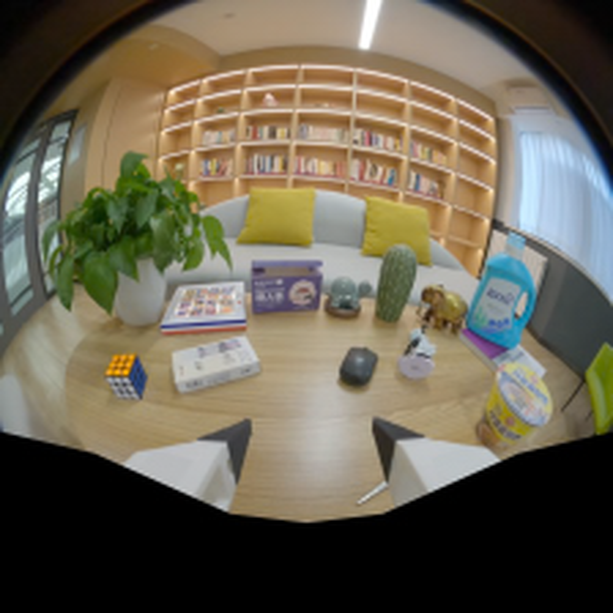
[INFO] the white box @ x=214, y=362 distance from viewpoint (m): 0.361
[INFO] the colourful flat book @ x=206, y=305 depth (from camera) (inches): 20.5
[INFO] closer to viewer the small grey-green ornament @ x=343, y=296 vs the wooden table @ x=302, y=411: wooden table
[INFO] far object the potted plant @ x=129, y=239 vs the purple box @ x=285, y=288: purple box
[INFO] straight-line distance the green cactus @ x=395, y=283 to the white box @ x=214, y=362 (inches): 15.5
